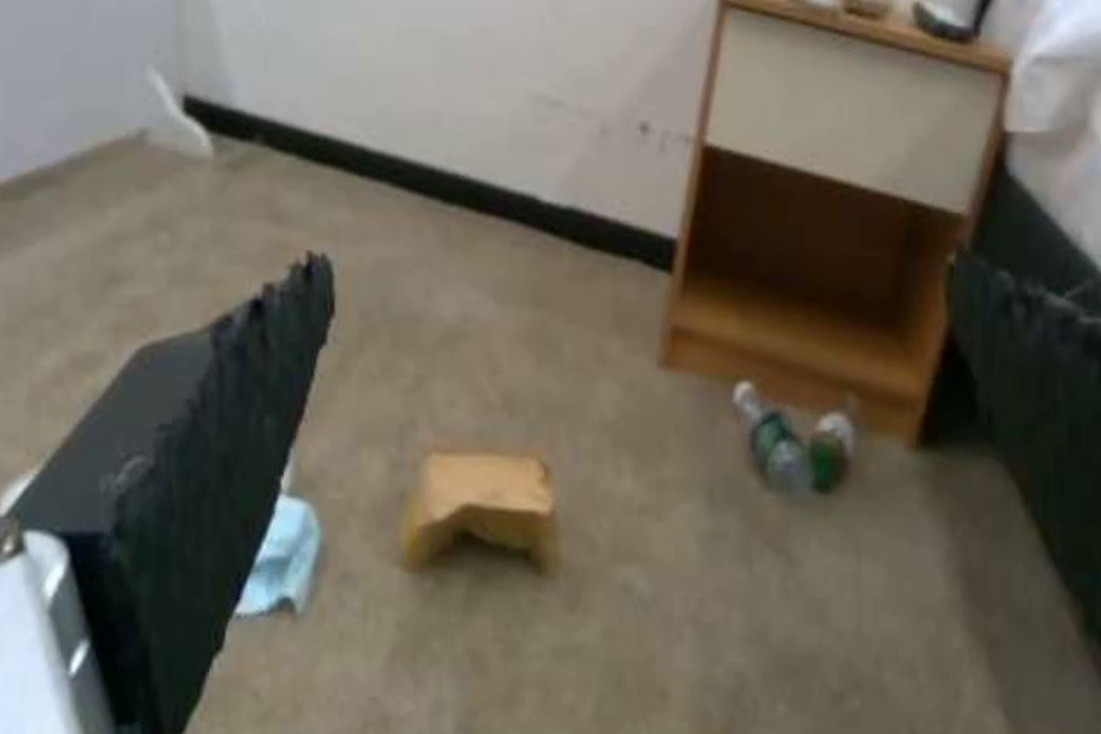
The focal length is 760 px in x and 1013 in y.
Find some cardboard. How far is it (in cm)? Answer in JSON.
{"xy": [478, 505], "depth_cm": 74.0}
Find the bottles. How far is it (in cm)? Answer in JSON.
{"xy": [796, 447], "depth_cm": 95.5}
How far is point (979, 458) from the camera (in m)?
1.104
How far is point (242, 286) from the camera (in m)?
1.137
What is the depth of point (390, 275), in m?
1.237
